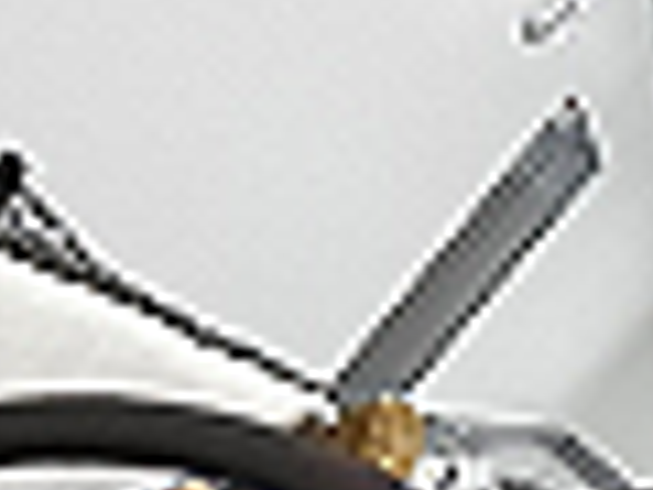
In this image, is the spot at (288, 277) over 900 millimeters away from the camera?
Yes.

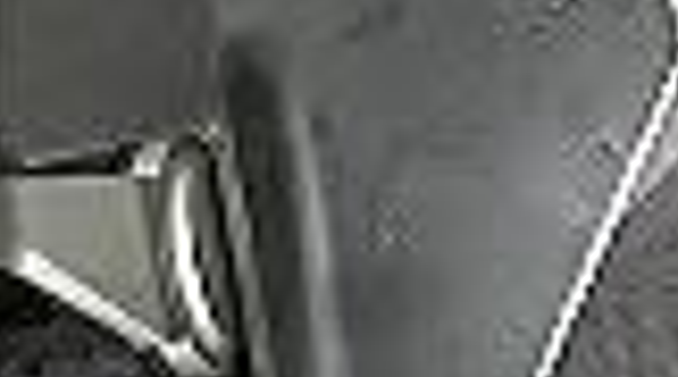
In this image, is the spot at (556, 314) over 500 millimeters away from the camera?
No.

